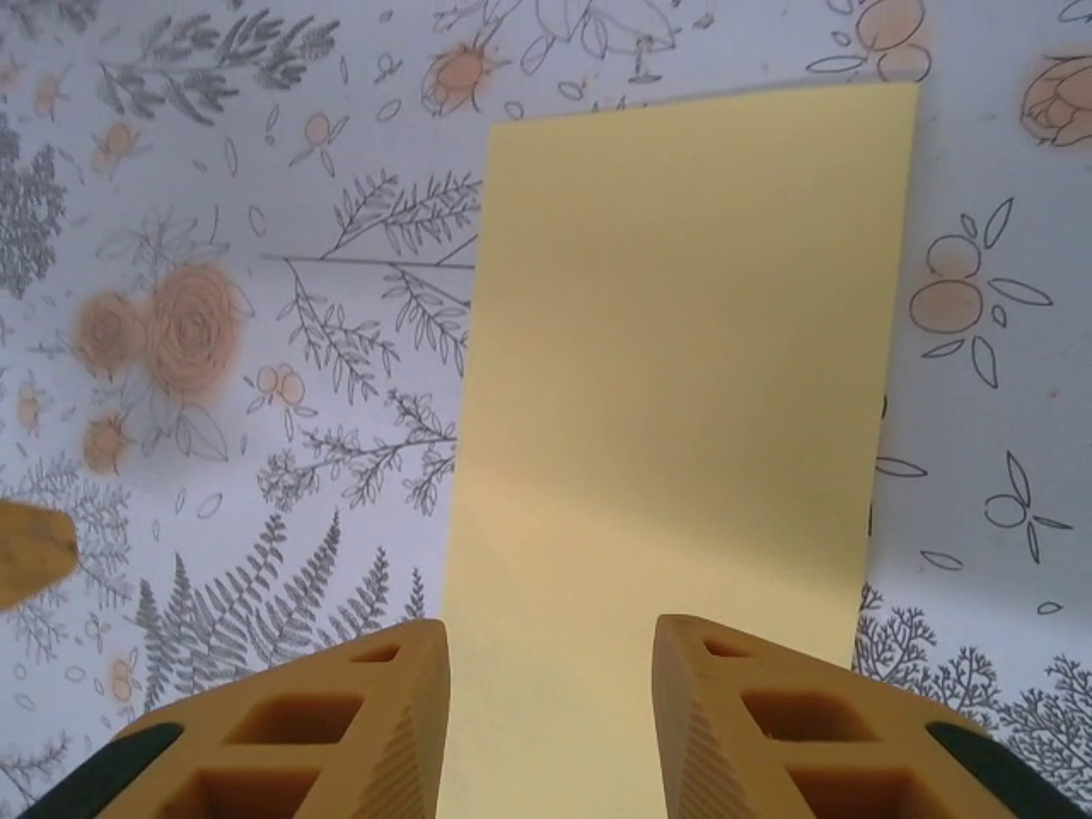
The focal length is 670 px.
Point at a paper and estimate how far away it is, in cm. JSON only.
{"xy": [688, 263], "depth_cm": 15.5}
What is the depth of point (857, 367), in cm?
14.1
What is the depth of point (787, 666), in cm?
7.5
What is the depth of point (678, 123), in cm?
15.6
